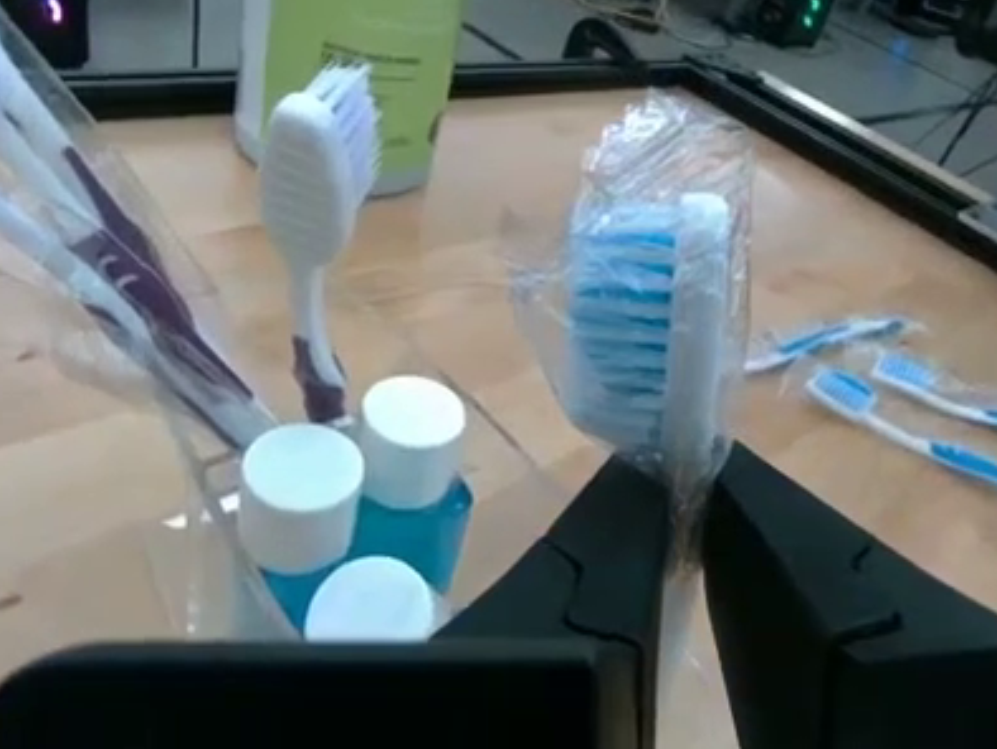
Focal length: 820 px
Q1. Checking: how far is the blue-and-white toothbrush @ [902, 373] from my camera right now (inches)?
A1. about 17.6 in

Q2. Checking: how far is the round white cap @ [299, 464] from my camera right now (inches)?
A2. about 6.1 in

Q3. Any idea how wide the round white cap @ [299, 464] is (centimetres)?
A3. about 2.0 cm

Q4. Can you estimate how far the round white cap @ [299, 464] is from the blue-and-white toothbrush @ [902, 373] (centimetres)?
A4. about 36.7 cm

